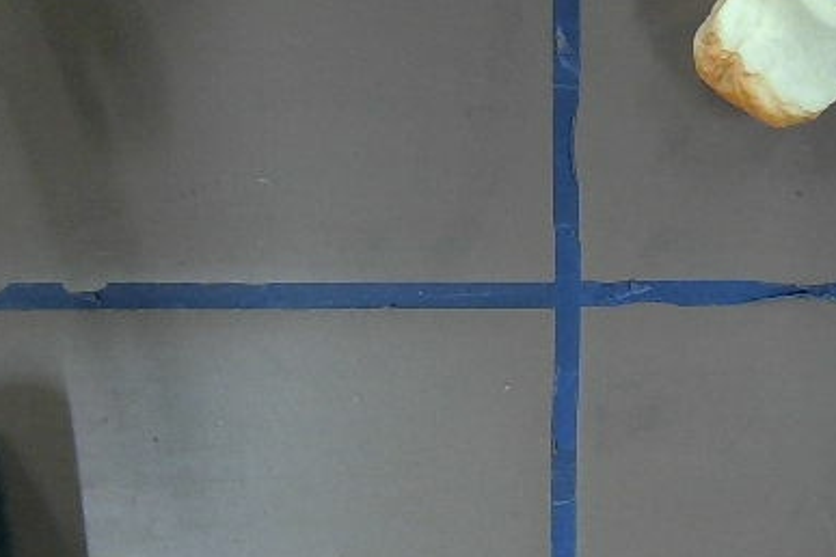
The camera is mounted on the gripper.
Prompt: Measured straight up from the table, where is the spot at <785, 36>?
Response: 3.1 cm

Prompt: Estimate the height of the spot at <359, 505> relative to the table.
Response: 0.0 cm

